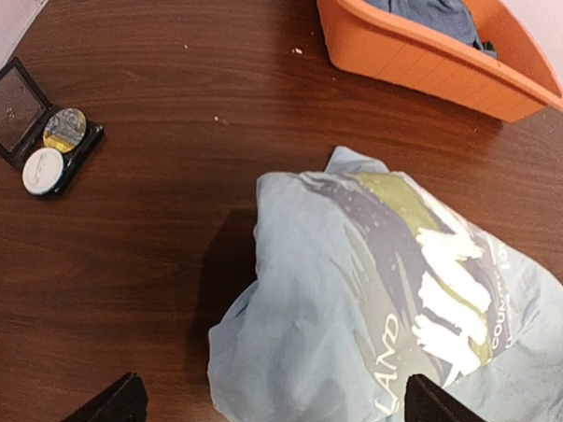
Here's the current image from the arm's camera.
[request] In the photo, is the clothing located at <379, 288> right or left of the black case located at <31, 102>?
[reply] right
[request] With the clothing located at <379, 288> as the reference, is the black case located at <31, 102> down or up on screen?
[reply] up
